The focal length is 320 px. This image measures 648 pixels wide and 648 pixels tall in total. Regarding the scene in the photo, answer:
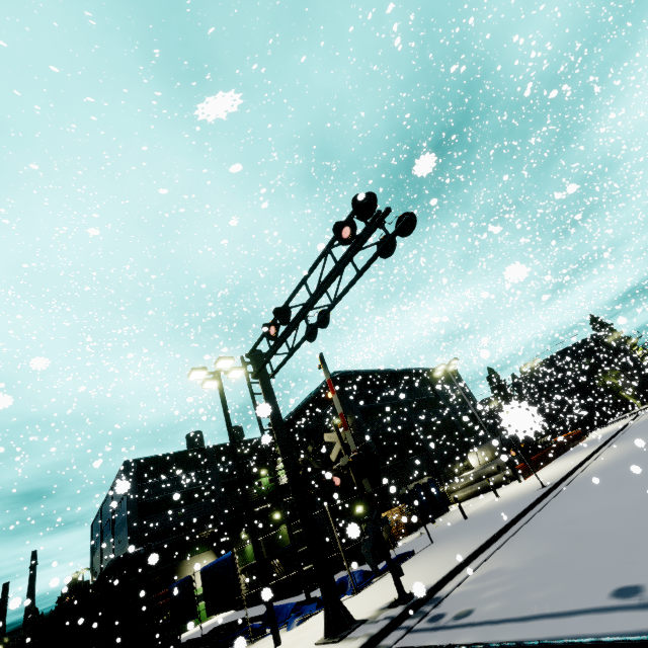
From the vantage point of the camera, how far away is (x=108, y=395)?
1418 cm

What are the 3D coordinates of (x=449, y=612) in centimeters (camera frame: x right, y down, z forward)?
(292, 672, 755)

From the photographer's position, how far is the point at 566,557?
25.0 ft

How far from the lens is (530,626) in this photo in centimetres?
549

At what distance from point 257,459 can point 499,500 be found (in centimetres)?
2879

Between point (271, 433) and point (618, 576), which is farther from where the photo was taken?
point (271, 433)

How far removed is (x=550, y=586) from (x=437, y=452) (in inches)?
1198

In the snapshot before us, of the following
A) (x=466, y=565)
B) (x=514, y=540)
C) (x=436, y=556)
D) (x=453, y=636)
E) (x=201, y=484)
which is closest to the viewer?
(x=453, y=636)

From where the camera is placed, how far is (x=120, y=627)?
97.8 ft

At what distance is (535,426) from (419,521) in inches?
1158

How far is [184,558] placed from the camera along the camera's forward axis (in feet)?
98.8

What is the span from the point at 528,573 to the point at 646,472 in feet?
26.8

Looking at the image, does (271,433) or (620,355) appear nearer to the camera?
(271,433)

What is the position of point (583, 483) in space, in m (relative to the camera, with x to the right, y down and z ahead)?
(11.93, 7.33, 14.88)

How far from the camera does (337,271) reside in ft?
29.3

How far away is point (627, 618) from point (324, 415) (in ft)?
101

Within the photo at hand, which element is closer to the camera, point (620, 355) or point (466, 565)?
point (466, 565)

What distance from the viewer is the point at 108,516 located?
1473 inches

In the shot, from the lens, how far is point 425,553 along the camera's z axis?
45.2ft

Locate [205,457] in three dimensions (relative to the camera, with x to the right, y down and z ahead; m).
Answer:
(-13.51, 15.11, 36.78)

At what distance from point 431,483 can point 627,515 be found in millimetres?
21638

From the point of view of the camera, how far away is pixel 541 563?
26.0 feet

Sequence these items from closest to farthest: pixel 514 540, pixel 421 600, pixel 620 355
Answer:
1. pixel 421 600
2. pixel 514 540
3. pixel 620 355
